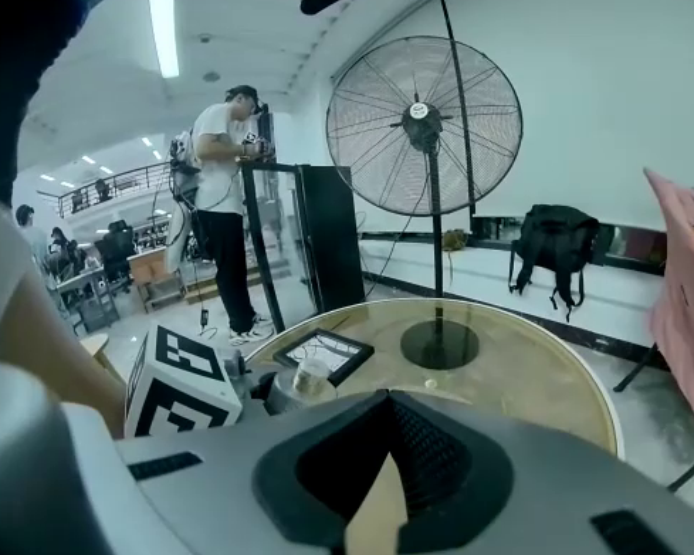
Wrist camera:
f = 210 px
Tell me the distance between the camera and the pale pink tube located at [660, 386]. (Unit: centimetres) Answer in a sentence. I can't tell, because I don't see any pale pink tube.
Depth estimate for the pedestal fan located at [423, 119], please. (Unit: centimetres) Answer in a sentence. From the look of it, the pedestal fan located at [423, 119] is 68.1 cm from the camera.
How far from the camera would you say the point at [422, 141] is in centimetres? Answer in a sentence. The camera is separated from the point at [422, 141] by 75.4 cm.
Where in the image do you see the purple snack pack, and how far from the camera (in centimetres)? I don't see a purple snack pack.
